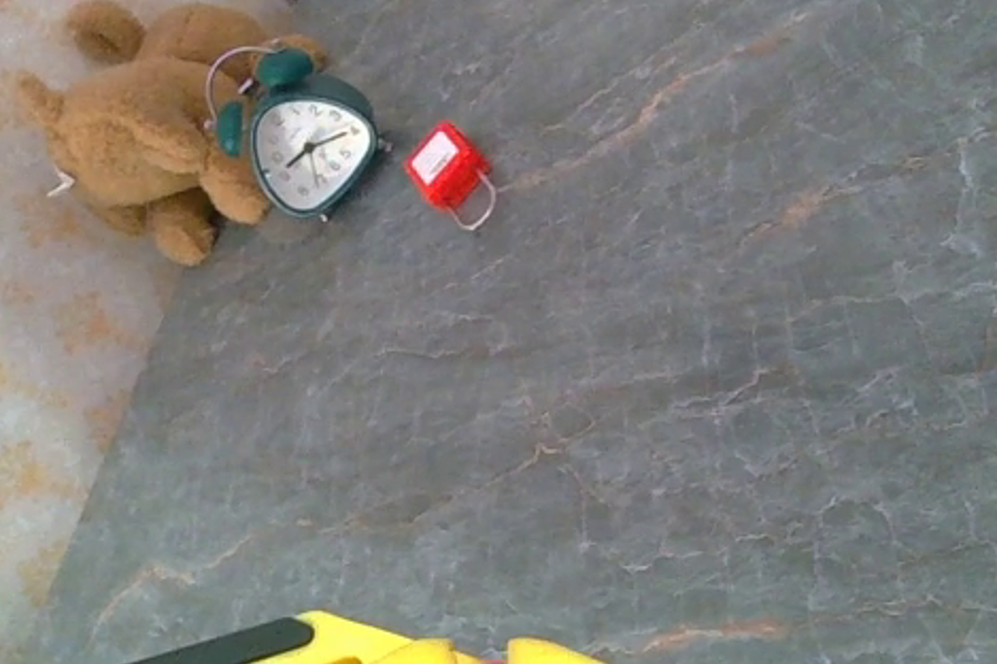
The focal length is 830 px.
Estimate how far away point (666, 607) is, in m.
0.313
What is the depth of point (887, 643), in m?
0.260
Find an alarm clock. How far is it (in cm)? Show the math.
Position in the image: (311, 139)
Opposite edges: (257, 182), (342, 81)
Size in pixels = √((342 - 257)² + (182 - 81)²) = 132 px
Actual size ≈ 8.6 cm
Depth = focal length · actual size / size in pixels = 830 · 8.6 / 132 = 54.1 cm
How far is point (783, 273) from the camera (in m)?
0.335
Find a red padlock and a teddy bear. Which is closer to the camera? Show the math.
Red padlock: pixel (449, 167), depth ≈ 47.6 cm
Teddy bear: pixel (132, 143), depth ≈ 59.4 cm
Comparison: 47.6 < 59.4
Closer to the camera: red padlock
